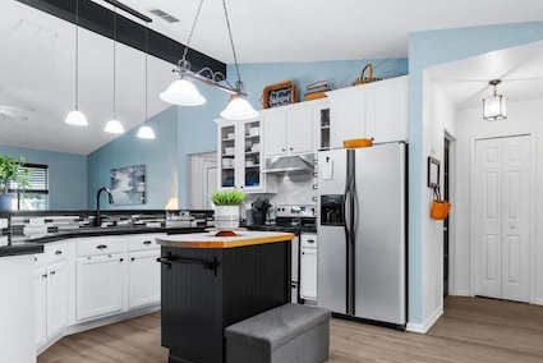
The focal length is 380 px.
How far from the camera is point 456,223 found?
16.2 feet

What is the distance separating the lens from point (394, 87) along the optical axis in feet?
12.6

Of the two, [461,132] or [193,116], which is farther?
[193,116]

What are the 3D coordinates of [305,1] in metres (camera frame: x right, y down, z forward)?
(0.29, -1.49, 3.33)

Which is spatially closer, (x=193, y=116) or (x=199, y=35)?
(x=199, y=35)

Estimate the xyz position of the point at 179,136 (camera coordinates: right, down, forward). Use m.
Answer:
(-1.57, -0.76, 6.71)

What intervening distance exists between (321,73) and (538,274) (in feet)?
11.9

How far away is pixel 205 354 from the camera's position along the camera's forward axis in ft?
8.09

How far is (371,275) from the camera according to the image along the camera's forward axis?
3.63 metres

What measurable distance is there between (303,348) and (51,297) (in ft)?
6.76

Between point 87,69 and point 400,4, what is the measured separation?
4683 millimetres

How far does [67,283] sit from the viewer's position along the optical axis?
3.33 meters

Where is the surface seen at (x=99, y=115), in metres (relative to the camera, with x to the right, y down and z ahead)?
(-3.17, -1.19, 7.28)

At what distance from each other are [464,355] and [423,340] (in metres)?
0.40

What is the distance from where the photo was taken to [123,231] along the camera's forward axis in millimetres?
3831

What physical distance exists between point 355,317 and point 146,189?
17.6ft

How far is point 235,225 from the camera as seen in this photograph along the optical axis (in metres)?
2.69

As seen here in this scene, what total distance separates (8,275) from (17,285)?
8 centimetres

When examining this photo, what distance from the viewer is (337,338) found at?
3.25 m

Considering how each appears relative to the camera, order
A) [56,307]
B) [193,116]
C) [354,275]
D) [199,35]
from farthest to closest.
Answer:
[193,116] > [199,35] > [354,275] > [56,307]

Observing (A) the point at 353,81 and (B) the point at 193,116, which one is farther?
(B) the point at 193,116

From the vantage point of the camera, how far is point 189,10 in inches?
153

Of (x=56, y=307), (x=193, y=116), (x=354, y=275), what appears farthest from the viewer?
(x=193, y=116)
